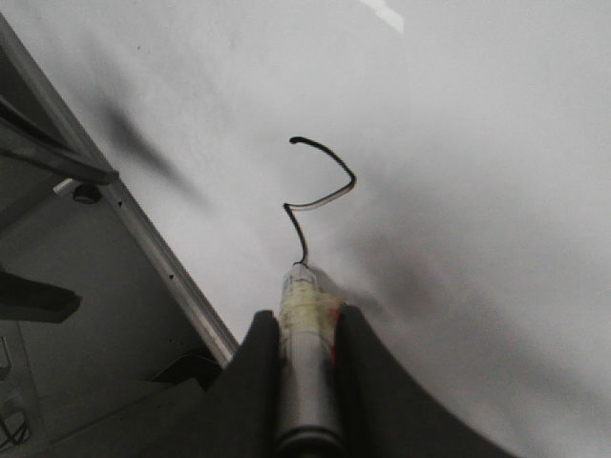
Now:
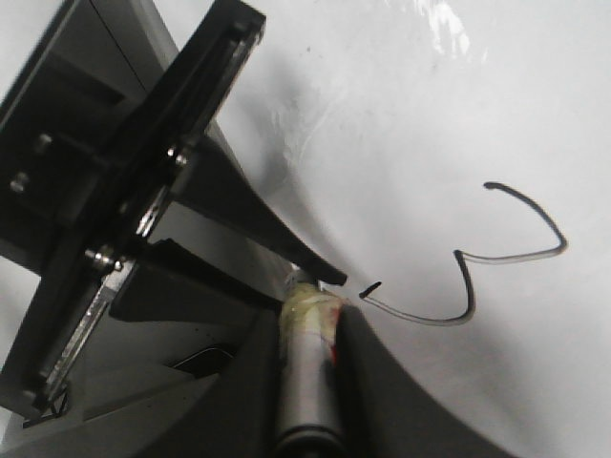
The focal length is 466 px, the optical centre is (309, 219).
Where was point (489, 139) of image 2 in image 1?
[284, 100]
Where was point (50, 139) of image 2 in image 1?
moved
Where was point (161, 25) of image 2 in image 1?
[19, 49]
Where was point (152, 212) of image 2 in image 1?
moved
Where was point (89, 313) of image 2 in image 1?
moved
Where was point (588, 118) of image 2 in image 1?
[345, 66]
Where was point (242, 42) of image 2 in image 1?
moved
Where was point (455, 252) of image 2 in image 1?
[284, 205]
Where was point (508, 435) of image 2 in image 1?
hidden
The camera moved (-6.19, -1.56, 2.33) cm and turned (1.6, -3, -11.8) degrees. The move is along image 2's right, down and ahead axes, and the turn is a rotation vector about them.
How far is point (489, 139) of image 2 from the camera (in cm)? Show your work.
Same point in image 1: (284, 100)
Lens distortion: small
With the camera's turn undone = (284, 100) rotated by (-1.6, 3, 11.8) degrees = (332, 114)
Shift in x = 332 - 489 = -157 px
Pixels from centre = 332 - 309 = 23 px
Depth = (focal length × move right - pixels from centre × move ahead) / shift = (466 × (-6.19) - 23 × 2.33) / (-157) = (-2884.54 - 53.59) / (-157) = -2938.13 / (-157) = 18.7 cm
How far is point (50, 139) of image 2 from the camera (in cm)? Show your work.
Same point in image 1: it moved, so can't triangulate
Estimated depth ≈ 14.0 cm
